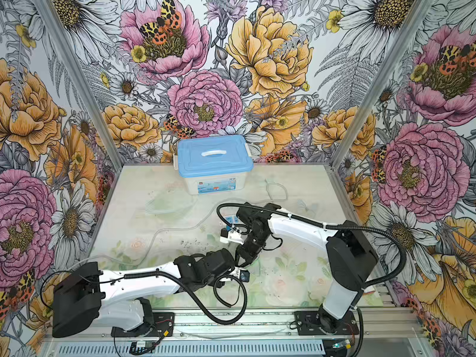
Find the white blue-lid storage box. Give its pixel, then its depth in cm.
(207, 164), 99.9 cm
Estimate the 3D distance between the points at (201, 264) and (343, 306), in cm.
38.6
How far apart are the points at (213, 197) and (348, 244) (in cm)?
64.8
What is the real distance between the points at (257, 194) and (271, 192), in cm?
7.2
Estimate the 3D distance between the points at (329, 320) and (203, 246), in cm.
49.8
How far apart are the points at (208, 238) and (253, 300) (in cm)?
28.8
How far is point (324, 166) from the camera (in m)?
1.255
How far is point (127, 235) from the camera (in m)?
0.961
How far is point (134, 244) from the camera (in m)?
0.940
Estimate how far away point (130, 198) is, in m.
1.100
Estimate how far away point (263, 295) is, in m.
0.820
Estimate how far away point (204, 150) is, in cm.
103.2
